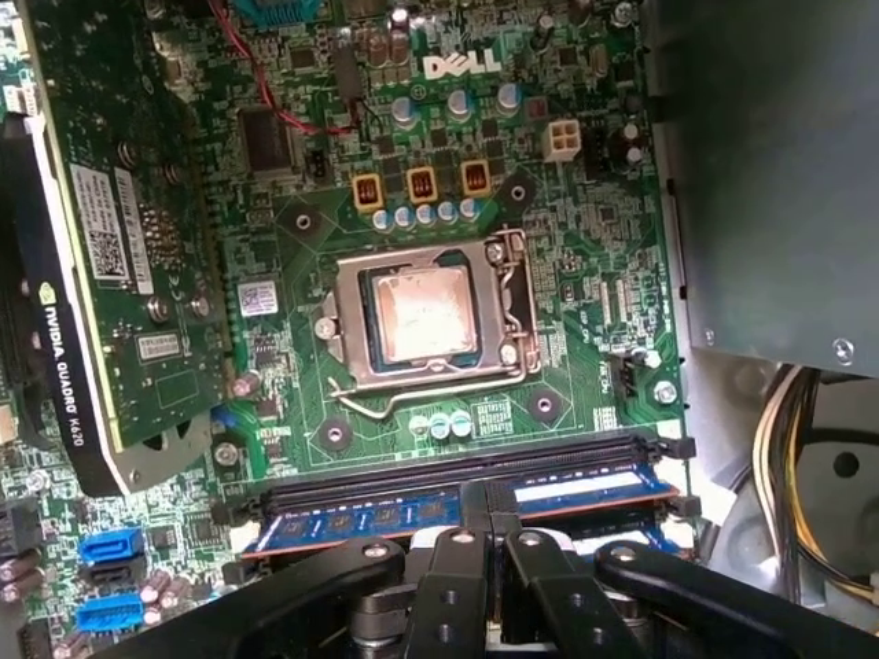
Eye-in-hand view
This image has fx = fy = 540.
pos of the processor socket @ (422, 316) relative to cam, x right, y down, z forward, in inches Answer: (-0.2, -0.3, 7.3)
